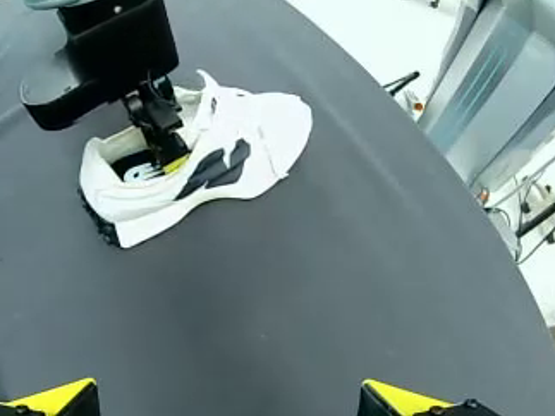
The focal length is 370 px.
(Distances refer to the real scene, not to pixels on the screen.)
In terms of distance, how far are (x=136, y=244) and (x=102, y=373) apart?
14.3cm

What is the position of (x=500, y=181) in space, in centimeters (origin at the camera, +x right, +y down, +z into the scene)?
(60.1, -8.7, 84.2)

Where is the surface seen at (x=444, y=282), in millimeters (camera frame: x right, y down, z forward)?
(212, 88, 417)

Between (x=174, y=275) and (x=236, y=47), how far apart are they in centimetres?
41.2

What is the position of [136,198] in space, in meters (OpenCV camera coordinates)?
(-0.131, -0.011, 0.323)

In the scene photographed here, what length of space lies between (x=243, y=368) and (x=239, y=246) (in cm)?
13.1

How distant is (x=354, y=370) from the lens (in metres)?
0.344

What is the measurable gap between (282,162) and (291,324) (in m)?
0.184

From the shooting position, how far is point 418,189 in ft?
1.586

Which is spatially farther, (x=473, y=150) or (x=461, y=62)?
(x=473, y=150)

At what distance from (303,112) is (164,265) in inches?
9.72

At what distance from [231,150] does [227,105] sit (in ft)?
0.159

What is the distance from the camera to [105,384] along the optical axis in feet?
0.953

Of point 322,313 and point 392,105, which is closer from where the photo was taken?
point 322,313

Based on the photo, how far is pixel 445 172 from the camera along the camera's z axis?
0.514 m

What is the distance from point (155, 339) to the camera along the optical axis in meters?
0.324

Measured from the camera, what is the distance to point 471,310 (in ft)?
1.329

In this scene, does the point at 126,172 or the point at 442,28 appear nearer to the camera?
the point at 126,172

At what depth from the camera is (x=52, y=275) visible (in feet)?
1.094

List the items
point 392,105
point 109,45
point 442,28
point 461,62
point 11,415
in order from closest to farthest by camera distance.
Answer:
1. point 11,415
2. point 109,45
3. point 392,105
4. point 461,62
5. point 442,28

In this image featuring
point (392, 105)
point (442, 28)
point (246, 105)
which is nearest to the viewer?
point (246, 105)

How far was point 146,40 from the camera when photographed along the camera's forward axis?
20.9 centimetres

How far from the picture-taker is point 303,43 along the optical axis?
2.022ft
